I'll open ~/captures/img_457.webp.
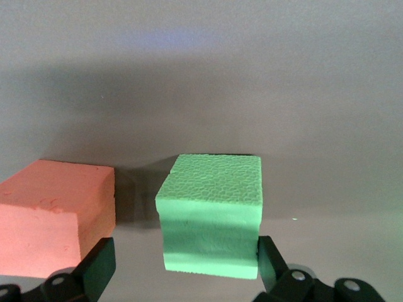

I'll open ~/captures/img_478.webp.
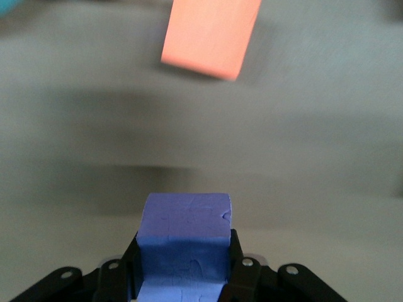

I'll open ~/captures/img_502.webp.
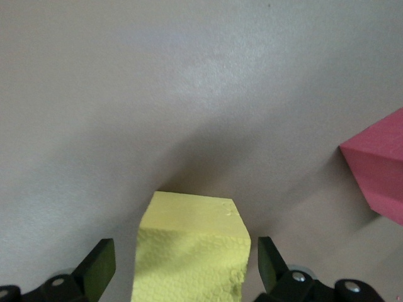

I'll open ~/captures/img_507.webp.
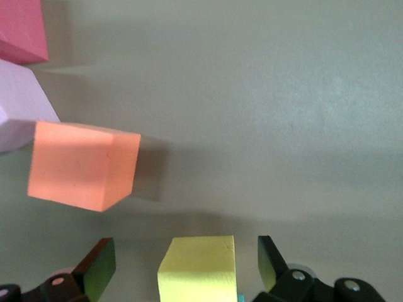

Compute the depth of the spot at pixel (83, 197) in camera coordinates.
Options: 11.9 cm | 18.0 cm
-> 18.0 cm
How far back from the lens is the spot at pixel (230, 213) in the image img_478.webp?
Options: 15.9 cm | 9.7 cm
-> 15.9 cm
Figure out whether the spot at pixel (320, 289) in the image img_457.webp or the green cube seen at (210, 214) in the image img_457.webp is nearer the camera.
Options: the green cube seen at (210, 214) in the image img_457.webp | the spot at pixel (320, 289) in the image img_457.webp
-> the spot at pixel (320, 289) in the image img_457.webp
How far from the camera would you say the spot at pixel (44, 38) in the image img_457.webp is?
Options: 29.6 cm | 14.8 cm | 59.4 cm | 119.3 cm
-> 14.8 cm
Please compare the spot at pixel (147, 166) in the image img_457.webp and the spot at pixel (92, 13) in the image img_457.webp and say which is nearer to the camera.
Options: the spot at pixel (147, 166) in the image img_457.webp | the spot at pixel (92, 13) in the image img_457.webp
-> the spot at pixel (92, 13) in the image img_457.webp
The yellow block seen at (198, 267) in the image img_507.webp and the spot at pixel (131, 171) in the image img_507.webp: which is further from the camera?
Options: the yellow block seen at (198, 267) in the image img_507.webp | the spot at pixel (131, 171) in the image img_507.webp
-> the spot at pixel (131, 171) in the image img_507.webp
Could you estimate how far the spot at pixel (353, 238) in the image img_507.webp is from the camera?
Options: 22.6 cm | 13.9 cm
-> 22.6 cm
